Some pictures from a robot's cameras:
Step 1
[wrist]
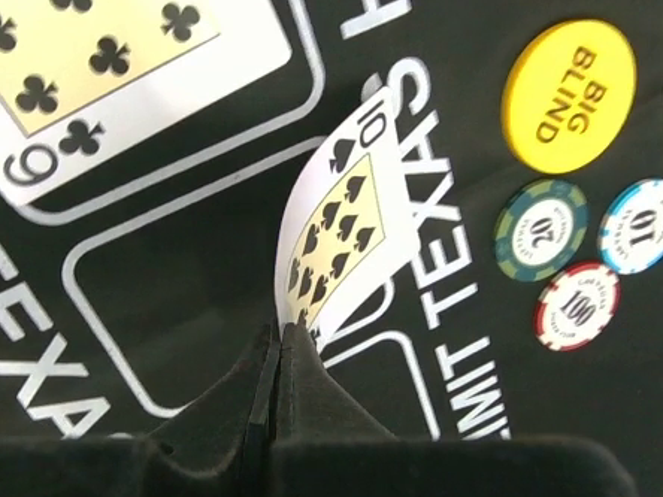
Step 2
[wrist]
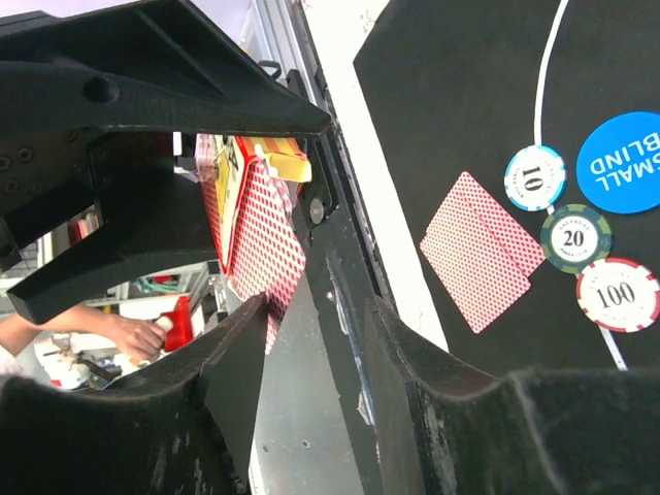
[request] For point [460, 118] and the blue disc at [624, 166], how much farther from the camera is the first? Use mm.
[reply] It's 94mm farther away.
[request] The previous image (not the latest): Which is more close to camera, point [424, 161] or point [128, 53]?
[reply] Going with point [128, 53].
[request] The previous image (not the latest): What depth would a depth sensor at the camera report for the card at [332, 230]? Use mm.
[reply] Estimated at 167mm.
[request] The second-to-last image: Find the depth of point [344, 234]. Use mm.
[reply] It's about 171mm away.
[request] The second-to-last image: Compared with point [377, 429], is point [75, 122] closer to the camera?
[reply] no
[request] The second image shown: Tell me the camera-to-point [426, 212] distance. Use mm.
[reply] I'd say 334mm.
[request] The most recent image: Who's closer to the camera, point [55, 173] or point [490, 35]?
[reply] Point [55, 173], I think.
